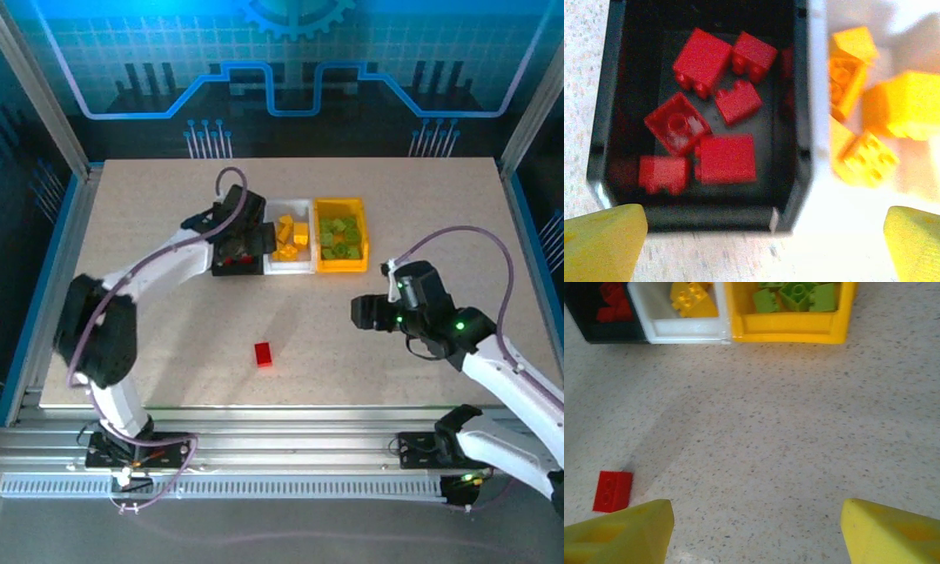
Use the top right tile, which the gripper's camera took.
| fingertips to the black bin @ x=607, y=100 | 0.107 metres |
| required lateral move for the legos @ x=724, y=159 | left |
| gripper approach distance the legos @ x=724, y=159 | 0.082 metres |
